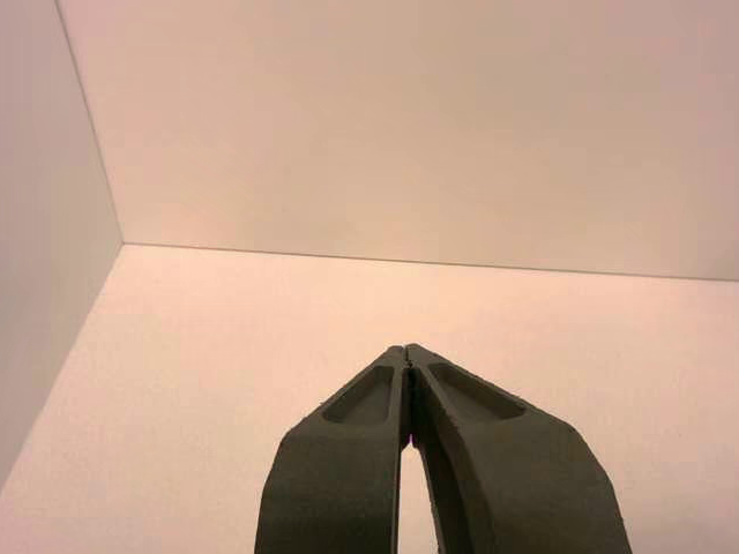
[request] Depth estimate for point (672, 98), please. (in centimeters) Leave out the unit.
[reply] 51.5
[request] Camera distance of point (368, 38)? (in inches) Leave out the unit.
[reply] 18.6
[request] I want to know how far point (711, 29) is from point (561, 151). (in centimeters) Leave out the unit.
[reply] 17.0
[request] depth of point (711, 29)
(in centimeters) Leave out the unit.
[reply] 46.7
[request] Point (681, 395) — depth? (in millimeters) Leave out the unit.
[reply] 562
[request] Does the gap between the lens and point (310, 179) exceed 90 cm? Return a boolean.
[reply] false
